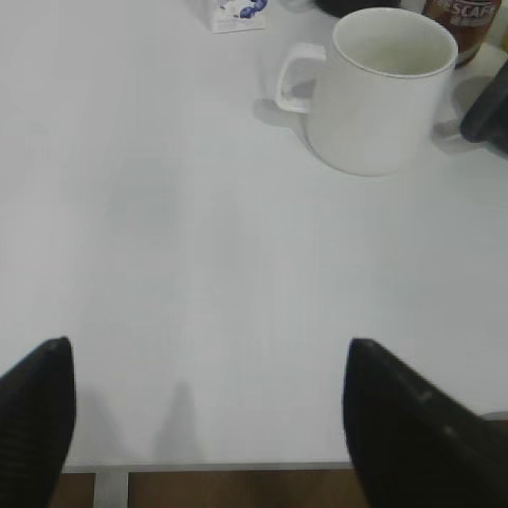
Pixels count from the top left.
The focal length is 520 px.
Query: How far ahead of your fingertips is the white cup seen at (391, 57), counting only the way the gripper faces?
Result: 12.4 inches.
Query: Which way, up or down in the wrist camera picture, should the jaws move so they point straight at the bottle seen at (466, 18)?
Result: Up.
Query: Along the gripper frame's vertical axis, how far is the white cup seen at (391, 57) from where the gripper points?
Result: Up by 2.2 inches.
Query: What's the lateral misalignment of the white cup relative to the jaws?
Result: Right by 5.6 inches.
